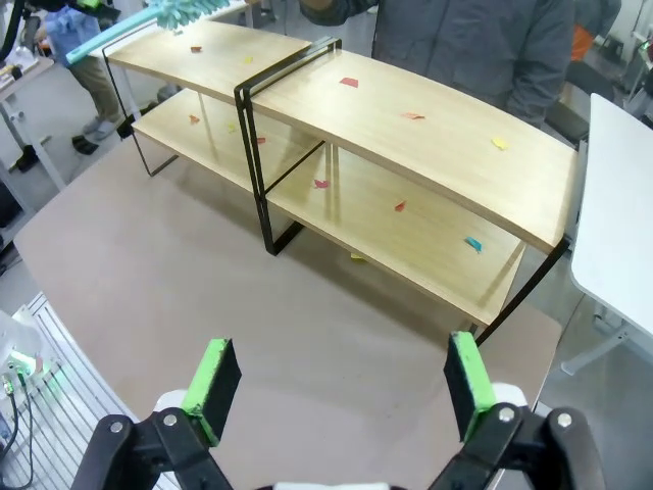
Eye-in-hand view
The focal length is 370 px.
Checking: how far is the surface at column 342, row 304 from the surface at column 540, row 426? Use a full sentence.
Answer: The Euclidean distance from the surface at column 342, row 304 to the surface at column 540, row 426 measures 57.3 centimetres.
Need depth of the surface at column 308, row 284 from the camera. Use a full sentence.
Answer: The surface at column 308, row 284 appears at a camera distance of 67.5 centimetres.
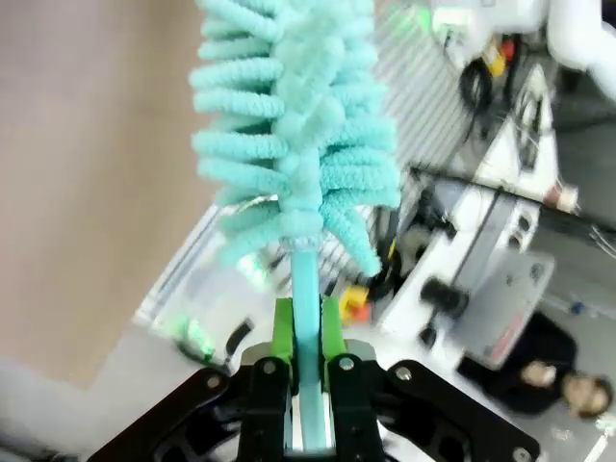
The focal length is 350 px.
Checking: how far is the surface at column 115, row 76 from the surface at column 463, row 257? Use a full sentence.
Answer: The Euclidean distance from the surface at column 115, row 76 to the surface at column 463, row 257 measures 88.8 centimetres.
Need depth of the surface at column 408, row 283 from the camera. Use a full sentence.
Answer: The surface at column 408, row 283 appears at a camera distance of 79.4 centimetres.
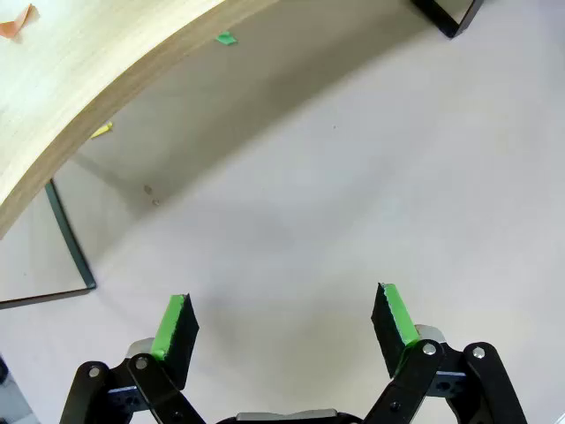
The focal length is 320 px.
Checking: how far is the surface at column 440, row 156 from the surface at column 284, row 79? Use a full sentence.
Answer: The Euclidean distance from the surface at column 440, row 156 to the surface at column 284, row 79 measures 13.9 centimetres.
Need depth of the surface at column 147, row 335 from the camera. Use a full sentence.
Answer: The surface at column 147, row 335 appears at a camera distance of 24.3 centimetres.
